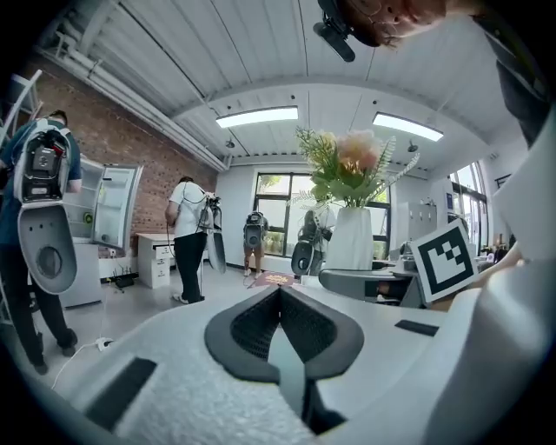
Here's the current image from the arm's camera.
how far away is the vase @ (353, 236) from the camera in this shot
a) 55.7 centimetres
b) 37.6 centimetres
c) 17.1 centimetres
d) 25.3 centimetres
c
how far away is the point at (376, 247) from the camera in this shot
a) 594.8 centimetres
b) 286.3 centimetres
b
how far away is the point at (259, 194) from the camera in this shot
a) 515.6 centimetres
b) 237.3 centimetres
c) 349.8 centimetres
c
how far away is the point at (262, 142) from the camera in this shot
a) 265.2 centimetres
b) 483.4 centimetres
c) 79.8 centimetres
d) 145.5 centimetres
a
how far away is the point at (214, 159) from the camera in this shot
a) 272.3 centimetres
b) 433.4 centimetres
a
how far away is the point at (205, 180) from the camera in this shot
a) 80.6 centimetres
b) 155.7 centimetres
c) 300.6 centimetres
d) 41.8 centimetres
c
